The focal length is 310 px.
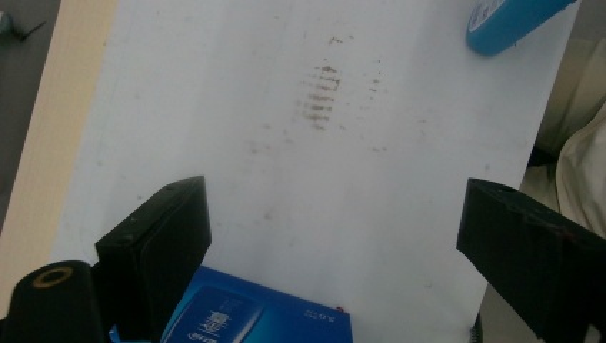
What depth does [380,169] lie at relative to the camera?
14.04 inches

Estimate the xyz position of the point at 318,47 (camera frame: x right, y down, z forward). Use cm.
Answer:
(1.7, -14.4, 35.7)

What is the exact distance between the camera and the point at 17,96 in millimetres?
1110

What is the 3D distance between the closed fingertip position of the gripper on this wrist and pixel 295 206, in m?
0.256

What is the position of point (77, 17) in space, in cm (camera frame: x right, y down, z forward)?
(-28.2, -19.3, 38.5)

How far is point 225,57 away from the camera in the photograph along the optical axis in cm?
36.7

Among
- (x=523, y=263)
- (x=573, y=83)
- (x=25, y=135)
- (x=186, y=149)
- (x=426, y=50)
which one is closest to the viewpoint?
(x=523, y=263)

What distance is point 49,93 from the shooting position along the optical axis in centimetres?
39.2

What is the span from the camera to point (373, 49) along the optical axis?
353 mm

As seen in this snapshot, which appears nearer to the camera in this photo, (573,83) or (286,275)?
(286,275)

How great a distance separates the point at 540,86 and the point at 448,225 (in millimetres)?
185

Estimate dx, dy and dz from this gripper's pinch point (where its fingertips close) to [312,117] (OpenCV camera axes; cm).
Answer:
(0.1, -7.1, 24.7)

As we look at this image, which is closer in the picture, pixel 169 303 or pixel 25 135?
pixel 169 303

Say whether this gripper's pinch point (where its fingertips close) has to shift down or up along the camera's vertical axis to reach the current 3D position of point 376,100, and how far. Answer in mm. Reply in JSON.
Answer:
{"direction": "up", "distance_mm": 89}

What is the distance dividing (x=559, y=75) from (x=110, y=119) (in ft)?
2.068

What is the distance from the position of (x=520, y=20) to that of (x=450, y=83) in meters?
0.087

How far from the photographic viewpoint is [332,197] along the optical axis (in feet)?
1.188

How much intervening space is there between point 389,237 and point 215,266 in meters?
0.212

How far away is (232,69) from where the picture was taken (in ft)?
1.202

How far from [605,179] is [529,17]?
0.944ft

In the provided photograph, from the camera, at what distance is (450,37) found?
346mm

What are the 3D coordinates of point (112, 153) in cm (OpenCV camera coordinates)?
(-23.8, -2.3, 38.4)

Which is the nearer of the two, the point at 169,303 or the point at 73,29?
the point at 169,303

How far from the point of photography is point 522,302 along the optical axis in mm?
69

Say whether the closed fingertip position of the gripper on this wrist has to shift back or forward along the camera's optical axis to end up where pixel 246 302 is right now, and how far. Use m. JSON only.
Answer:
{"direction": "forward", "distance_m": 0.210}

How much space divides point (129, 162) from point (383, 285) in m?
0.342

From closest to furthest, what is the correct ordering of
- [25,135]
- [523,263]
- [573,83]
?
[523,263]
[573,83]
[25,135]
